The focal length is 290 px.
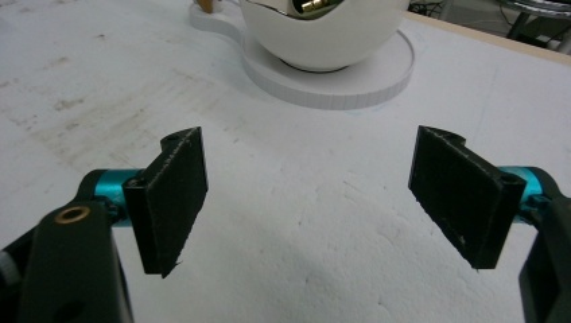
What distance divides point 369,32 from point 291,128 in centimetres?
8.7

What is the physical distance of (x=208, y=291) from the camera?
0.14 metres

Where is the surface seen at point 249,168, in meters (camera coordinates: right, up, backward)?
(-0.024, -0.005, -0.197)

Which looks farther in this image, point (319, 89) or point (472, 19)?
point (472, 19)

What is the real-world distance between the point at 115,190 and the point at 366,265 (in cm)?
12.8

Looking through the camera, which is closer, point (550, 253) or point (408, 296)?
point (550, 253)

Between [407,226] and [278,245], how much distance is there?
0.08 metres

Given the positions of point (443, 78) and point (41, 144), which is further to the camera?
point (443, 78)

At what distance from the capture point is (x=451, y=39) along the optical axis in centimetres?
32.9

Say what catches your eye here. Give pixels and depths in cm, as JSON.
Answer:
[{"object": "white bowl", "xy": [326, 30], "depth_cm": 19.5}]

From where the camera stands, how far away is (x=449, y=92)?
0.26 meters

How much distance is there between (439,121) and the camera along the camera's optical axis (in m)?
0.24

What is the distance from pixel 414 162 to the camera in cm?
11.2

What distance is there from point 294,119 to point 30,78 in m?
0.24

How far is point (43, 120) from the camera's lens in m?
0.23

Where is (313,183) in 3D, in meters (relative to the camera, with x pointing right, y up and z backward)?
(0.018, -0.015, -0.191)

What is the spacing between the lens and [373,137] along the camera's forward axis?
222mm

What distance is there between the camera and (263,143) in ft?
0.70
